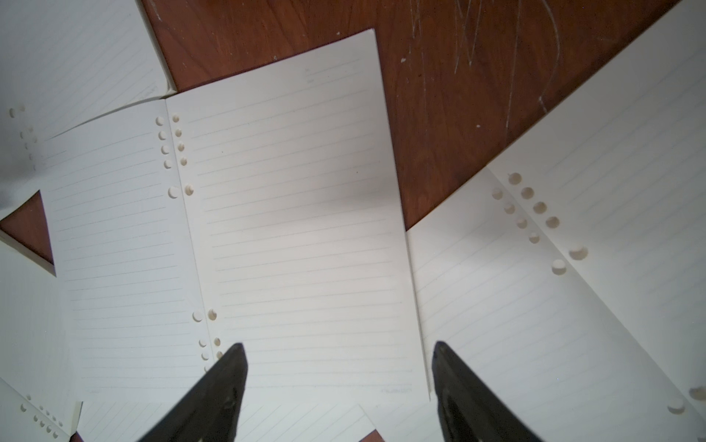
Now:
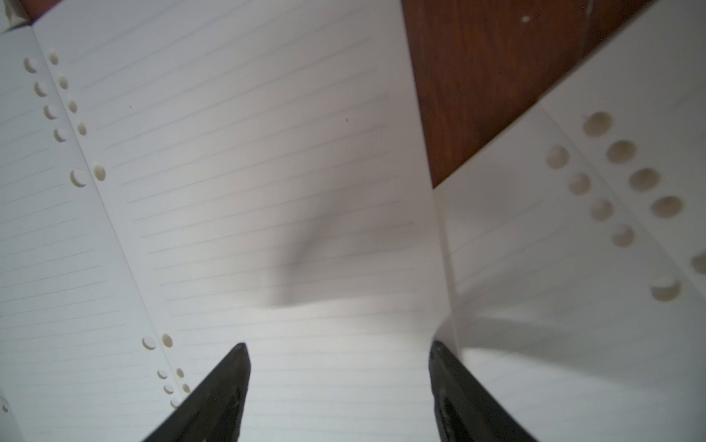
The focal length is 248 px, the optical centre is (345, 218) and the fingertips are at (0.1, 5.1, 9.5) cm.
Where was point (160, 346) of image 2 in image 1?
[205, 319]
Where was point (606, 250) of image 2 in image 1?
[525, 245]
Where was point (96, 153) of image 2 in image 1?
[189, 178]
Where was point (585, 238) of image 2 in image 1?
[515, 239]
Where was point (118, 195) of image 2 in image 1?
[199, 205]
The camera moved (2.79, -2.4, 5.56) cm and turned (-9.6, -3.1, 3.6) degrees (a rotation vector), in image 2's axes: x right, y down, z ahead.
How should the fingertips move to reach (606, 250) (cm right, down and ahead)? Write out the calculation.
Match in image 1: (525, 245)
Lens distortion: small
With the camera's turn undone = (525, 245) rotated by (9.6, 3.1, -3.6) degrees = (546, 191)
Shift in x = 546 − 606 = -60 px
Pixels from centre = 546 − 345 = 201 px
Depth = (focal length × move right − pixels from centre × move ahead) ÷ shift = (248 × 2.79 − 201 × 5.56) ÷ (-60) = (691.92 − 1117.56) ÷ (-60) = -425.64 ÷ (-60) = 7.1 cm
Right of the camera = (x − centre x) × depth ÷ focal length = (606 − 345) × 7.1 ÷ 248 = 7.5 cm
Down from the camera = (y − centre y) × depth ÷ focal length = (250 − 218) × 7.1 ÷ 248 = 0.9 cm
Offset = (right, down, depth) − fingertips = (7.5, 0.9, 7.1) − (0.1, 5.1, 9.5) = (7.4, -4.2, -2.4) cm
Would closing now pinch that exact spot? no
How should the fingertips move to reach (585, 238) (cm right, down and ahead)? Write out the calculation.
Match in image 1: (515, 239)
Lens distortion: small
With the camera's turn undone = (515, 239) rotated by (9.6, 3.1, -3.6) degrees = (536, 186)
Shift in y = 186 − 238 = -52 px
Pixels from centre = 186 − 218 = -32 px
Depth = (focal length × move down − pixels from centre × move ahead) ÷ shift = (248 × (-2.4) − (-32) × 5.56) ÷ (-52) = (-595.2 − (-177.92)) ÷ (-52) = -417.28 ÷ (-52) = 8.0 cm
Right of the camera = (x − centre x) × depth ÷ focal length = (585 − 345) × 8.0 ÷ 248 = 7.7 cm
Down from the camera = (y − centre y) × depth ÷ focal length = (238 − 218) × 8.0 ÷ 248 = 0.6 cm
Offset = (right, down, depth) − fingertips = (7.7, 0.6, 8.0) − (0.1, 5.1, 9.5) = (7.6, -4.5, -1.5) cm
Would closing now pinch that exact spot? no
